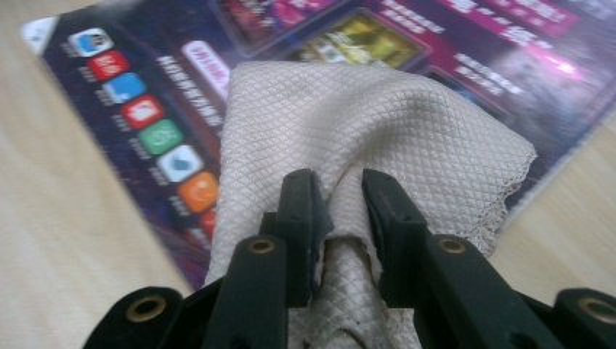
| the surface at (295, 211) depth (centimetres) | 7 |
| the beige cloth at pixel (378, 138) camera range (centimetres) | 10 |
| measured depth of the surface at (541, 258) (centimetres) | 12 |
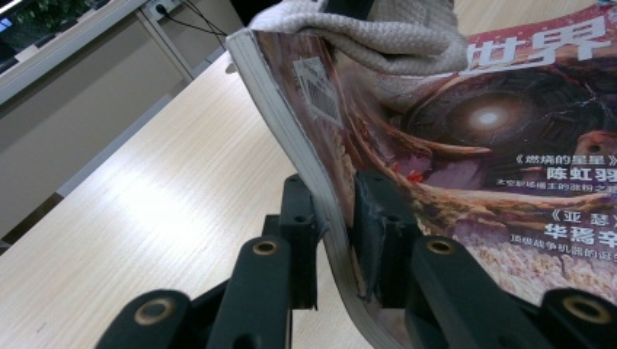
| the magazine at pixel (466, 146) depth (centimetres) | 19 |
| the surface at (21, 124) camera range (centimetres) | 141 |
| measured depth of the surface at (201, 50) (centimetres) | 187 |
